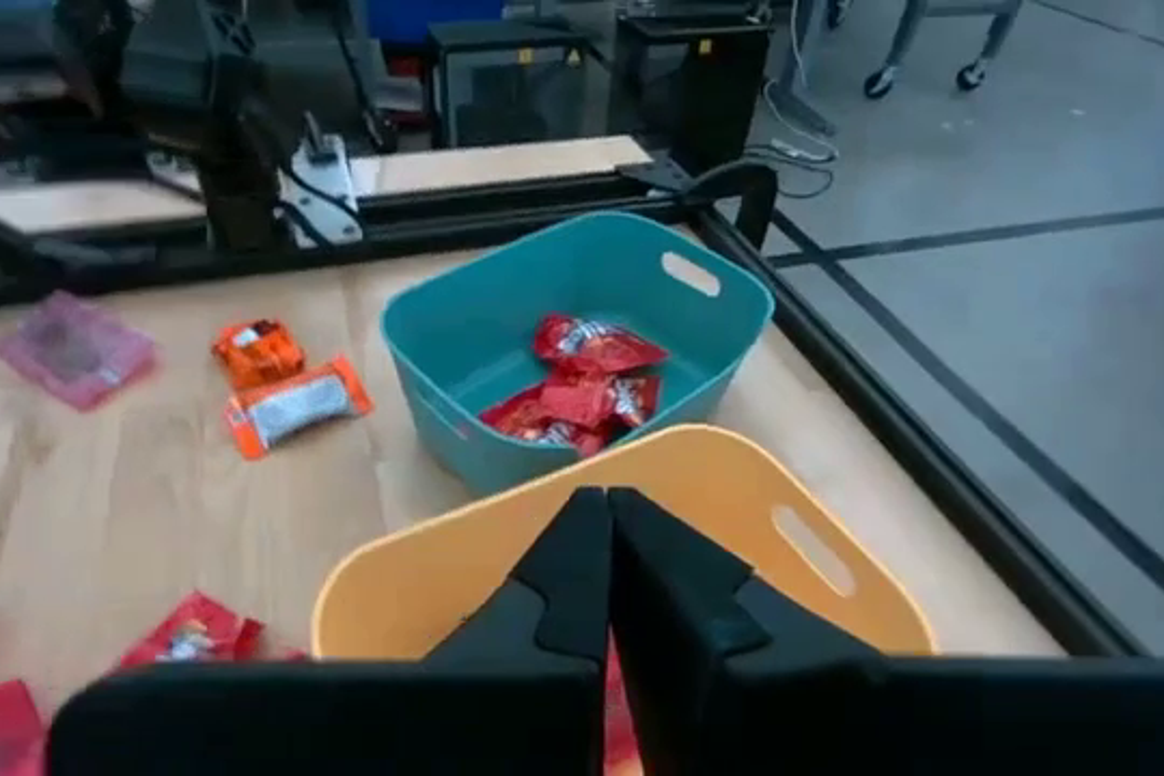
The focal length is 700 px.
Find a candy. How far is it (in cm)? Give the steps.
Location: (589, 345)
Edge pixels: (534, 336), (659, 360)
Size in the image = √((659 − 534)² + (360 − 336)²) = 127 px
Actual size ≈ 8.3 cm
Distance from the camera = focal length × actual size ÷ size in the image = 700 × 8.3 ÷ 127 = 45.7 cm
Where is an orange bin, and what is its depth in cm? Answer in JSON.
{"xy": [417, 578], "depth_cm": 28.4}
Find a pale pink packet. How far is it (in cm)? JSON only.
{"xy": [72, 348], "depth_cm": 45.9}
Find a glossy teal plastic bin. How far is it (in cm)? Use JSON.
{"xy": [608, 268], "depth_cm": 48.3}
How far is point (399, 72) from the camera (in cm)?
268.6
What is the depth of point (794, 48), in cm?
312.8
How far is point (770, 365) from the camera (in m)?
0.484
